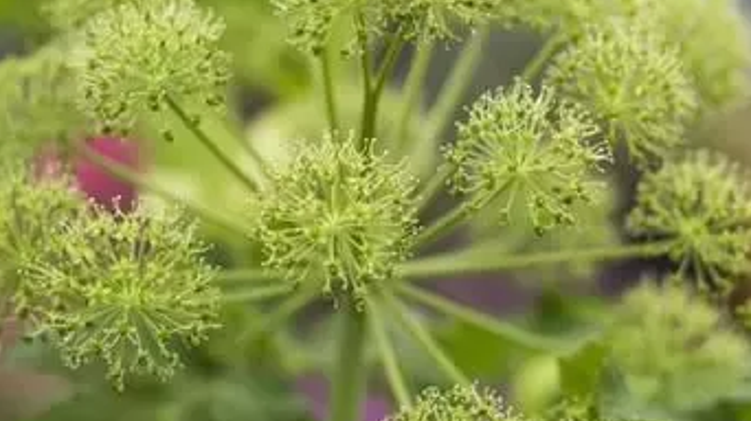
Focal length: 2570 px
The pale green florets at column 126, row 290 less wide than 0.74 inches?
no

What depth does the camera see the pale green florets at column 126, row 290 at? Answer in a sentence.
The pale green florets at column 126, row 290 sits about 17.6 inches away.

